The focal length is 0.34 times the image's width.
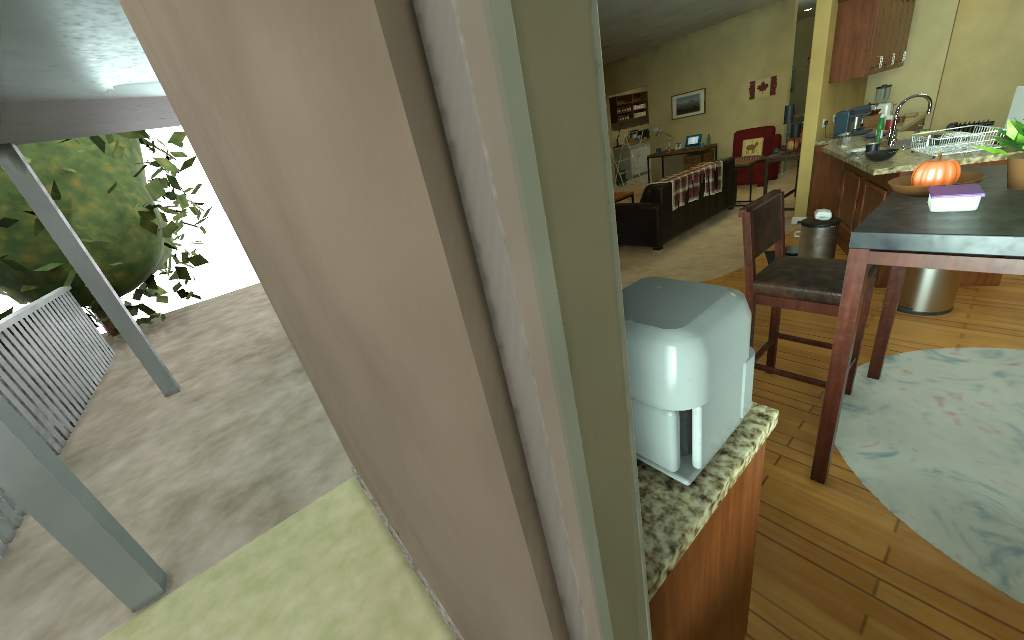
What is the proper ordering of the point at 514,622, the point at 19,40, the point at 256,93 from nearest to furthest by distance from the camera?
the point at 256,93 → the point at 514,622 → the point at 19,40

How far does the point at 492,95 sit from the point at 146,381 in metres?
5.784

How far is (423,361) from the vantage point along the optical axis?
358 millimetres

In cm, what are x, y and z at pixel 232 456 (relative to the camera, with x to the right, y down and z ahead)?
(-194.1, 94.8, 264.9)

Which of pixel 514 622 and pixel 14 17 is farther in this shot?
pixel 14 17

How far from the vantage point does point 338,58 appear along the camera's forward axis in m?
0.235

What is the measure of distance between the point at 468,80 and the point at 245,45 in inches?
13.58

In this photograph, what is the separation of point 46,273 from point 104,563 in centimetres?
555.0

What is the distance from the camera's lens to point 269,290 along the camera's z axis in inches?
59.69

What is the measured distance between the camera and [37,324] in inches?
151.77

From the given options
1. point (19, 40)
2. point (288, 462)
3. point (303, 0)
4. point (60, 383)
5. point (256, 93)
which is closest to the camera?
point (303, 0)

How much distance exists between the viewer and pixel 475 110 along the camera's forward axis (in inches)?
7.48

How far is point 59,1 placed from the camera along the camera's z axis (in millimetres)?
1324

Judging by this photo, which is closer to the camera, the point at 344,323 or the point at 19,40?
the point at 344,323

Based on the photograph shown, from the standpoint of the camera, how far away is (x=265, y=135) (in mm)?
469

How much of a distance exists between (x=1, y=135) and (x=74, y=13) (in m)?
2.280

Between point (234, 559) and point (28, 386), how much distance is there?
123.31 inches

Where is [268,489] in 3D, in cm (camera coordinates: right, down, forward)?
(-145.3, 101.1, 227.6)

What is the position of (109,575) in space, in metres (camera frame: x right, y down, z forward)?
(-1.731, 1.099, 1.641)

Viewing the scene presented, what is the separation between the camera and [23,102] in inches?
84.52

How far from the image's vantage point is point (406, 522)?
1140 mm

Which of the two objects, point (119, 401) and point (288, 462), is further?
point (119, 401)

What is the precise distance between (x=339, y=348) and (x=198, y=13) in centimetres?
50.7
